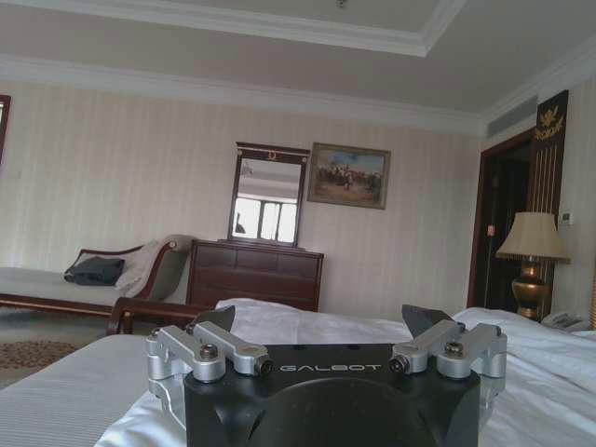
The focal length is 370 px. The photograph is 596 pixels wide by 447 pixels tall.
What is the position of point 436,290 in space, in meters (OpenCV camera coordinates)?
(1.392, 0.627, 3.713)

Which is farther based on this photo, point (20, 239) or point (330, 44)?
point (20, 239)

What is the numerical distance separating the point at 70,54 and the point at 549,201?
169.58 inches

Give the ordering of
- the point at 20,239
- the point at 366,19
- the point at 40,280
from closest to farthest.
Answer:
the point at 366,19
the point at 40,280
the point at 20,239

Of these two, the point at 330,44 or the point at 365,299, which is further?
the point at 365,299

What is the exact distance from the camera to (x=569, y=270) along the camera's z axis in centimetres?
240.8

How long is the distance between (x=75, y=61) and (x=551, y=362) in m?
4.359

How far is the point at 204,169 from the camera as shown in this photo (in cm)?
368.3

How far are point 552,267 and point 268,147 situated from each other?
256.9 centimetres

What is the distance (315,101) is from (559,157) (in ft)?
7.195

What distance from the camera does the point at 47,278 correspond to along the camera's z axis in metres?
3.080

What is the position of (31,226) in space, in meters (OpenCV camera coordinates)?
(-2.634, -0.015, 3.581)

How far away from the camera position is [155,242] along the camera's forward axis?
347.4cm

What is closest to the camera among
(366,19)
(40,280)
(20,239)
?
(366,19)

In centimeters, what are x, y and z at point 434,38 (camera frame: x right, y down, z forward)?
(97.3, -136.4, 261.8)

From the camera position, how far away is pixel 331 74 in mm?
3277

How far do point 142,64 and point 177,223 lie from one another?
1559 millimetres

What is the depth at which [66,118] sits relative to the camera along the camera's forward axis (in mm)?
3647

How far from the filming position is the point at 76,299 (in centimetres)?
287.6

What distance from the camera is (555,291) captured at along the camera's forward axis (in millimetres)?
2510

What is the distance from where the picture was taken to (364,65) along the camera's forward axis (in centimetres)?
307.0

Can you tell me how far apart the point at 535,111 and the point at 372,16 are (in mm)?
1561

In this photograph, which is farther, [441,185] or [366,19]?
[441,185]
